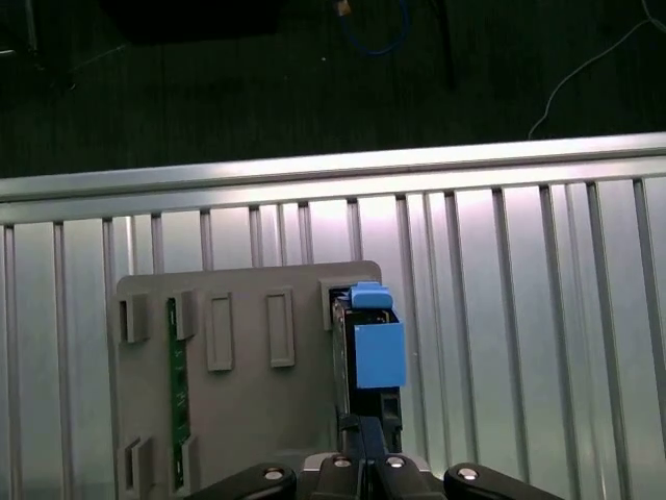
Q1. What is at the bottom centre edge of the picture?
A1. A black robot gripper

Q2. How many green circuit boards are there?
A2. One

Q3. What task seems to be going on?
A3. A gripper is handling a black and blue part at the edge of a grey fixture plate.

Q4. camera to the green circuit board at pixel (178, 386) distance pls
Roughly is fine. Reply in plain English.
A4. About 299 mm.

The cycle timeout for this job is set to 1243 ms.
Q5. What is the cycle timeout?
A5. 1243 ms

